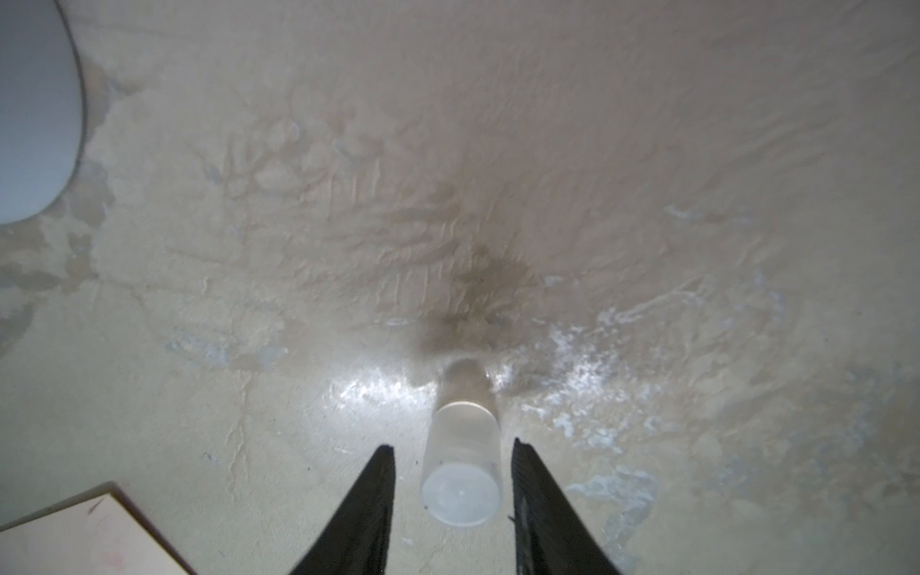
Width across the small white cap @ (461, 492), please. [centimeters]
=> 2.3 centimetres wide.
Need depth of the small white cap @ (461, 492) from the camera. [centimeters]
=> I'd say 9.3 centimetres.
